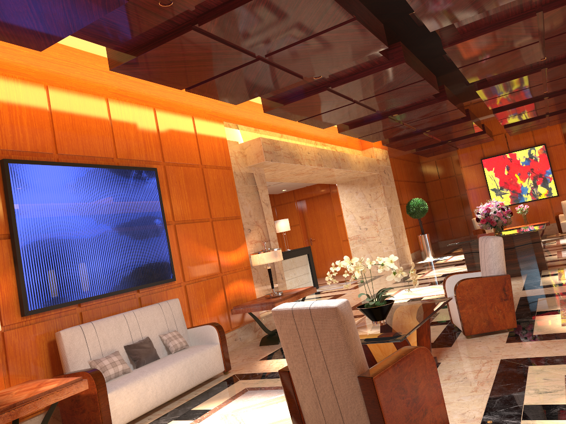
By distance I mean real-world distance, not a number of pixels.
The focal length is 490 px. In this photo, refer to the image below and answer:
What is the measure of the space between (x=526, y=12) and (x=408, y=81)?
187cm

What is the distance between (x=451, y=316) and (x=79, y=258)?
4119 millimetres

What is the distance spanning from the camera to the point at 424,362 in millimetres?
2743

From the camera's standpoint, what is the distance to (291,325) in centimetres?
280

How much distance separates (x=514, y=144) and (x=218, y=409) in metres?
14.9

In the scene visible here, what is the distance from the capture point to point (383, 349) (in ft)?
13.2

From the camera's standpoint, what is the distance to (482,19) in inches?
220

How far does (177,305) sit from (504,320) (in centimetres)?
356

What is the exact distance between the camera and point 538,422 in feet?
9.40

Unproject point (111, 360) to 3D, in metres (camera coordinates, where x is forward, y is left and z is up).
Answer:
(4.57, 1.60, -1.57)

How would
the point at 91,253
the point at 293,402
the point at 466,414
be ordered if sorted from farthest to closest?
1. the point at 91,253
2. the point at 466,414
3. the point at 293,402

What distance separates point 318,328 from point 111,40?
3196 mm

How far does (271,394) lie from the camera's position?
175 inches

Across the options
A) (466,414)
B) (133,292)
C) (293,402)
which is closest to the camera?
(293,402)

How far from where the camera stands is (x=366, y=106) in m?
8.20

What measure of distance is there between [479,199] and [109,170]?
46.4 feet

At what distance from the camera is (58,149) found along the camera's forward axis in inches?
201

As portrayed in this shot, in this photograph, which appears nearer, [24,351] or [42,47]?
[42,47]

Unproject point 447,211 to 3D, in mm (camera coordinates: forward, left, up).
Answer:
(19377, -6506, -742)

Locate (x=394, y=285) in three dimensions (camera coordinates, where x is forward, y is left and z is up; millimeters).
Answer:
(10560, -2413, -2002)

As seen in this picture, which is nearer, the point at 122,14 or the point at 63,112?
the point at 122,14

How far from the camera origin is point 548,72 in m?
8.22

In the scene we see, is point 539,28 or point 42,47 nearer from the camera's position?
point 42,47
